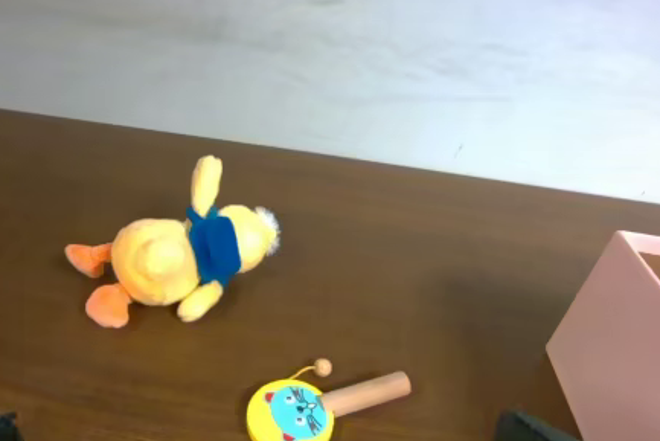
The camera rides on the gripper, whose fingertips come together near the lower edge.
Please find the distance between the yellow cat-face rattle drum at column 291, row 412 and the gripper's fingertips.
19 cm from the fingertips.
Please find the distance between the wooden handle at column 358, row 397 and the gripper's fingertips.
21 cm from the fingertips.
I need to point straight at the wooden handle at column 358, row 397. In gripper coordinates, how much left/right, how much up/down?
Shift 6 cm right and 13 cm down.
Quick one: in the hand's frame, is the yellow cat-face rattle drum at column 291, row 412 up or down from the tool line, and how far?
Move the gripper 13 cm down.
